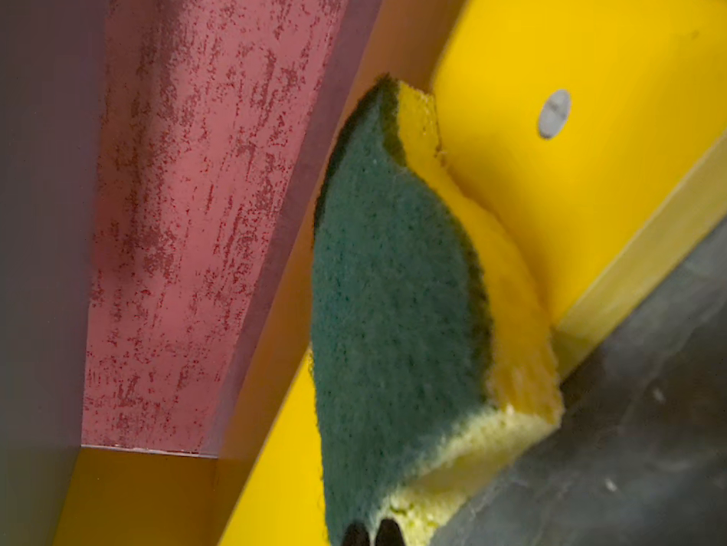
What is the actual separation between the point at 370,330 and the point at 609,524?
5.7cm

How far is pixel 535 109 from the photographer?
114 millimetres

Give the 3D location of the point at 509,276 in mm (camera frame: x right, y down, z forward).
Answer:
(28, 0, 98)

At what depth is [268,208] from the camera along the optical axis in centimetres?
53.2

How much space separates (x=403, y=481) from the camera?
3.93 inches

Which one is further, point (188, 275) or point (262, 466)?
point (188, 275)

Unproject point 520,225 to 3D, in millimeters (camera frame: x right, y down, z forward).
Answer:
(34, -10, 111)

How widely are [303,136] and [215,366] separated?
0.356 m

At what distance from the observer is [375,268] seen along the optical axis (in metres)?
0.120

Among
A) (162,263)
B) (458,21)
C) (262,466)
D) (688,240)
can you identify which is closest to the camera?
(688,240)

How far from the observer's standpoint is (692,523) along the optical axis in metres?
0.079

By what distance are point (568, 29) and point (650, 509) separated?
87 mm

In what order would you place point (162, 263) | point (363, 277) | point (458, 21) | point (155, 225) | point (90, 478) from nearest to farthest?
point (363, 277) < point (458, 21) < point (90, 478) < point (155, 225) < point (162, 263)

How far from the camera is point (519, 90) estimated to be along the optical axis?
0.121m

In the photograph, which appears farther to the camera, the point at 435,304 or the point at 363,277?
the point at 363,277

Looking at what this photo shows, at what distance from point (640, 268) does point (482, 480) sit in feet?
0.157

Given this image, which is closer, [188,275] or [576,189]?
[576,189]

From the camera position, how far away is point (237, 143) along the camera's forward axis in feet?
1.562

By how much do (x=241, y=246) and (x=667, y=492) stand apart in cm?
51.7

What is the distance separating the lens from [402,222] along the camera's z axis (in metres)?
0.115

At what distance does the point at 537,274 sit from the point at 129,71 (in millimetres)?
420

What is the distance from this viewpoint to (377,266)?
0.391 feet

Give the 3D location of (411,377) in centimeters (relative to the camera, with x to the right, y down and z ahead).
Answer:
(0.9, 1.9, 9.9)
